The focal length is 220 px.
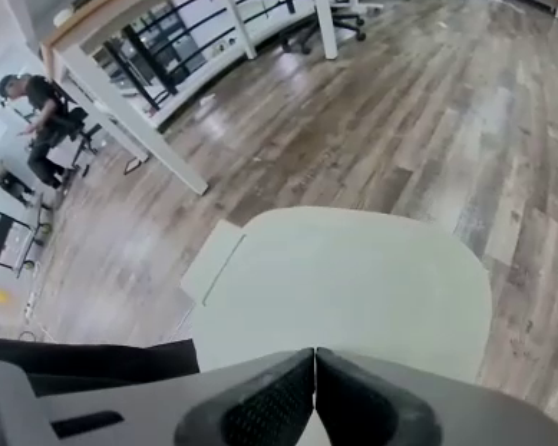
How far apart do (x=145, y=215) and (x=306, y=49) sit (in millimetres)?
1432

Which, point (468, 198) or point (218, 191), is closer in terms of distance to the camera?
point (468, 198)

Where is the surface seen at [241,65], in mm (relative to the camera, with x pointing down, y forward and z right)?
(-1226, 1532, -324)

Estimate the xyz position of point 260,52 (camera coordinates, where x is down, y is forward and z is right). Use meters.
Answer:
(-1.390, 1.566, -0.196)

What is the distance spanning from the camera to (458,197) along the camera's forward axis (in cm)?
55.0

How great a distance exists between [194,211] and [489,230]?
3.558ft

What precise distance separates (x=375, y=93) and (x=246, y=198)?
0.777 m

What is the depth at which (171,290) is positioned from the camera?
2.540ft

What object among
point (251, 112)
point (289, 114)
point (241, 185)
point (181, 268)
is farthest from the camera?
point (251, 112)

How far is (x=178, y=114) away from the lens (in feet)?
4.753

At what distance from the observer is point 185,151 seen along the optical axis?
3.827 feet

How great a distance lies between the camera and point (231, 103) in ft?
4.093

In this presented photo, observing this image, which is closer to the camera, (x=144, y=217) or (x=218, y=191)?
(x=218, y=191)

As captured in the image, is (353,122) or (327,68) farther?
(327,68)

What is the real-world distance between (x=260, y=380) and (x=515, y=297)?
28.85 inches

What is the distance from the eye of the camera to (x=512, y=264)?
1.310 feet

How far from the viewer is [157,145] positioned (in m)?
0.711

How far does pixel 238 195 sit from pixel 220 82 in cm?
115.8

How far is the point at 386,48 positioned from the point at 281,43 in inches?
32.23

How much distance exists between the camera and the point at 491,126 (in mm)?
613

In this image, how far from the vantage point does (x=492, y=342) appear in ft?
1.125

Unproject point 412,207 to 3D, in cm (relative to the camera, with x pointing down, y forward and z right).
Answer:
(-5.6, 59.4, 41.1)

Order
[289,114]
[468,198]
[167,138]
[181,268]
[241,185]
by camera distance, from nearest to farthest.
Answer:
[468,198], [181,268], [241,185], [289,114], [167,138]
